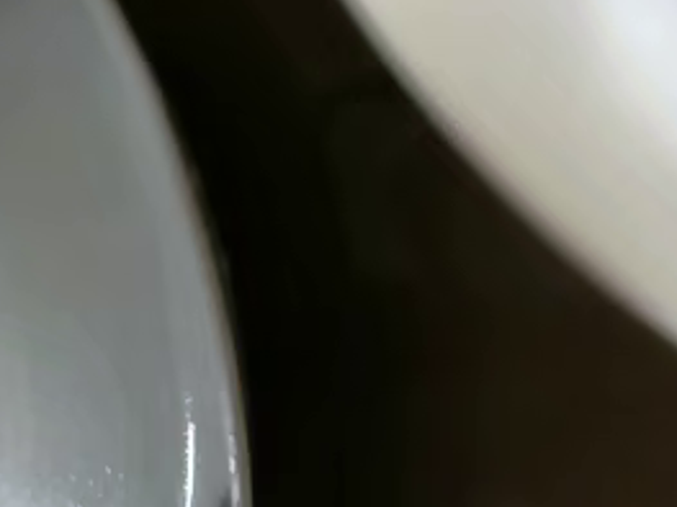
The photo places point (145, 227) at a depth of 99 mm.
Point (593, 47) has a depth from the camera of 81 mm.
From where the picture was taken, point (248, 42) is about 93 mm away.
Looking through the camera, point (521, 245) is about 91 mm away.
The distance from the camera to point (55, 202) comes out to 101 mm.
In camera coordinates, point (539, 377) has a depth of 93 mm.
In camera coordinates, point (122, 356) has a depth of 103 mm.
